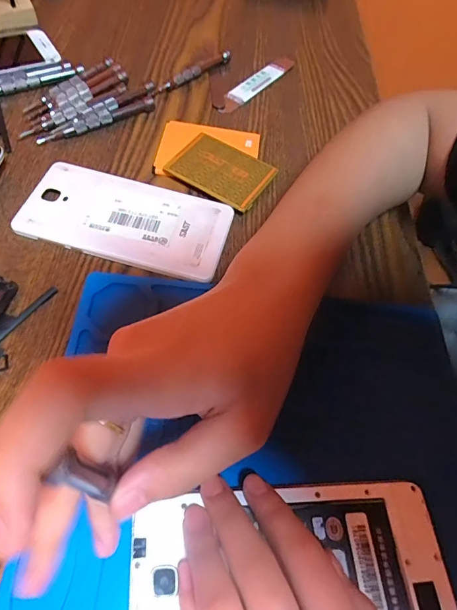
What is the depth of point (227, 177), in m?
0.309
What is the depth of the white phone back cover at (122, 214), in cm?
28.3
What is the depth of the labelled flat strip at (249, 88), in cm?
38.6
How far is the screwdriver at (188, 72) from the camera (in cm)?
37.8
